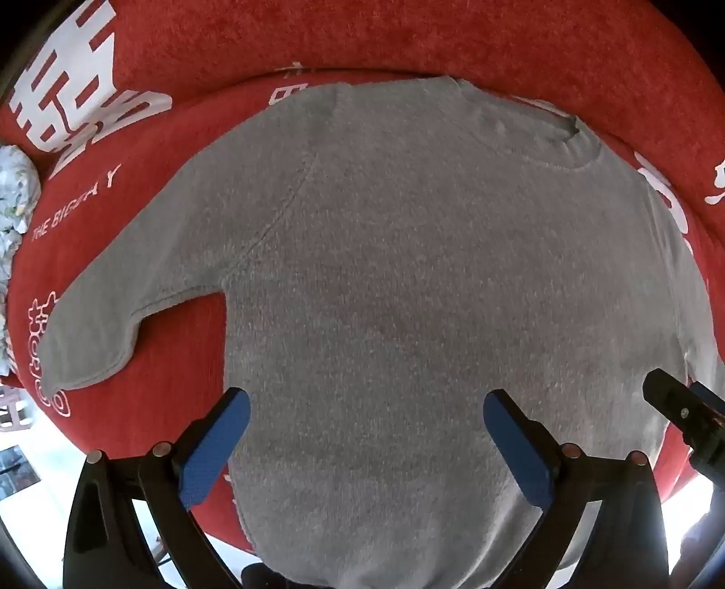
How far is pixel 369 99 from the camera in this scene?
162mm

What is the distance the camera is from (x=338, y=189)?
155mm

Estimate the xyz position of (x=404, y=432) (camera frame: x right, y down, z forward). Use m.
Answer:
(0.022, 0.067, 0.139)

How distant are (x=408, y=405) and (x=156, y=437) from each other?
0.22m

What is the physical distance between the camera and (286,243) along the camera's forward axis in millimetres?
155

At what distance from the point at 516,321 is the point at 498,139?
128mm

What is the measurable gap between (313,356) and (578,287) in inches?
6.51

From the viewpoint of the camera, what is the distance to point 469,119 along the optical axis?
15.7cm

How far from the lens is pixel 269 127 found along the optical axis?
0.549 ft

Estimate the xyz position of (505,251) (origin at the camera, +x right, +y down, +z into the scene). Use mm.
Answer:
(79, -31, 141)

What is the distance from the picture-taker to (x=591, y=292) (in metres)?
0.13

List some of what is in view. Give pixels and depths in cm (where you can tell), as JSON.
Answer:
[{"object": "red cushion", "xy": [150, 371]}, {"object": "bright floor", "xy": [44, 473]}, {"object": "patterned cloth", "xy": [16, 194]}, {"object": "small grey knit sweater", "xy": [408, 271], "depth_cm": 14.5}]

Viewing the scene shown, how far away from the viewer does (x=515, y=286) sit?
0.452 feet

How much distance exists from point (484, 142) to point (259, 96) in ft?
0.66

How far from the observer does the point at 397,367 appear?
14.2 centimetres

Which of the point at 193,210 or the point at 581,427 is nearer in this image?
the point at 581,427
